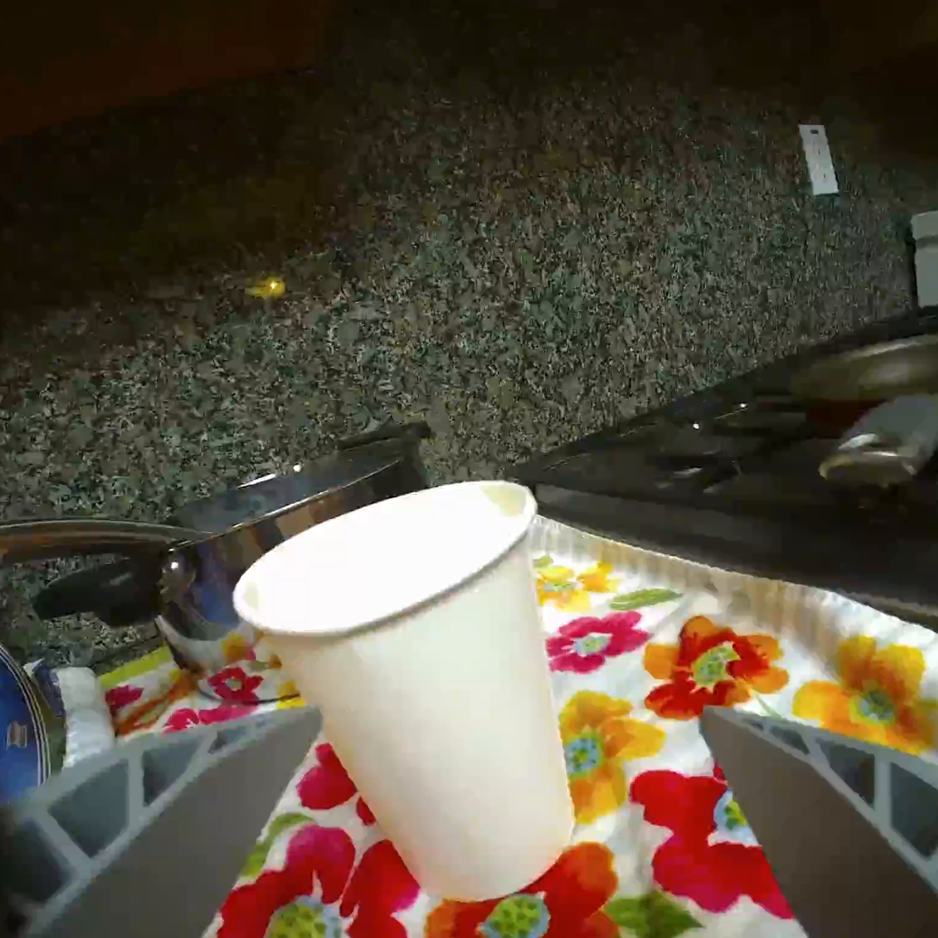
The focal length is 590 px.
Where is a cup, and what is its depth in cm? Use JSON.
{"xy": [430, 690], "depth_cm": 13.2}
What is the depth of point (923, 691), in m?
0.171
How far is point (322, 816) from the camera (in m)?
0.222
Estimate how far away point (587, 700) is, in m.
0.247
